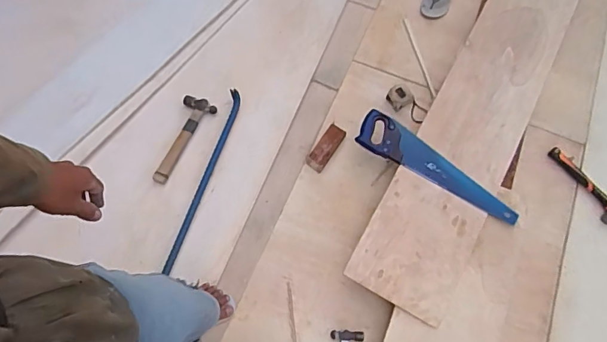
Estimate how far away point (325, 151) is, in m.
1.46
